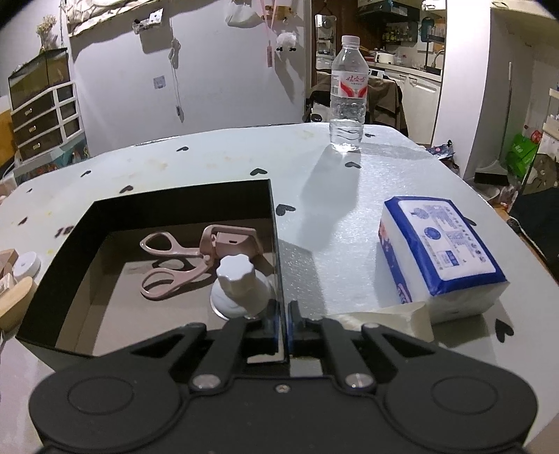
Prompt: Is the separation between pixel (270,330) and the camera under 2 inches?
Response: nope

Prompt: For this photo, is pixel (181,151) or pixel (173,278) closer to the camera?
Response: pixel (173,278)

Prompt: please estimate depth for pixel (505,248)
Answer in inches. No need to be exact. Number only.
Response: 10

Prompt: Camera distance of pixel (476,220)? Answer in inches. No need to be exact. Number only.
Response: 12

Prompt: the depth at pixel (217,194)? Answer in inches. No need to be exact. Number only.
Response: 9

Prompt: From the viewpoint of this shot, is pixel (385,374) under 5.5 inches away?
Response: yep

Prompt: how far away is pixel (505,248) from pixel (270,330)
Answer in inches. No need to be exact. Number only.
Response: 13

